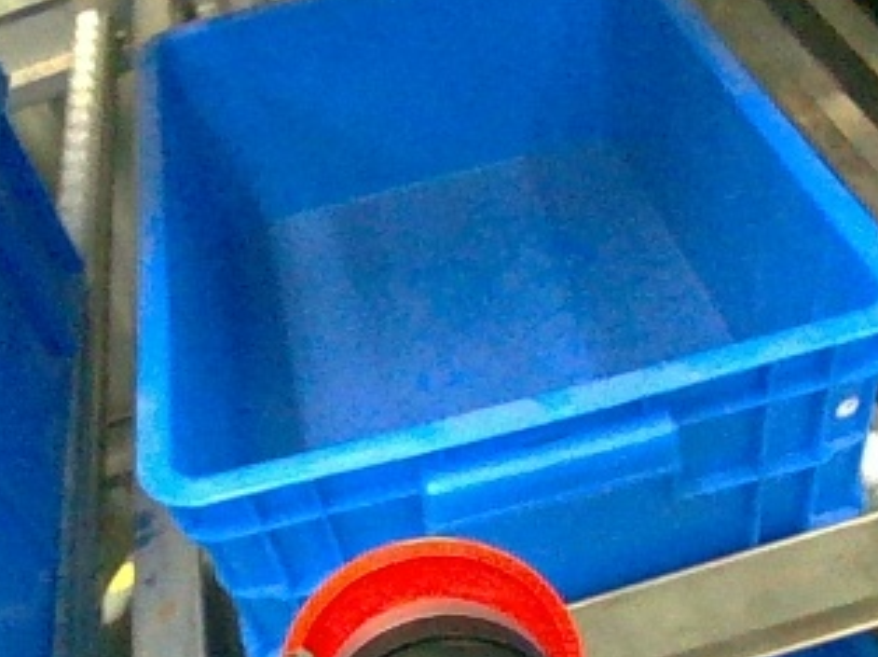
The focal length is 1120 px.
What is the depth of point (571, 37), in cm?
79.6
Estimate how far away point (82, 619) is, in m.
0.604
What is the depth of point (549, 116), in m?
0.831
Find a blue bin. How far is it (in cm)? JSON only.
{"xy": [507, 275], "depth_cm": 75.6}
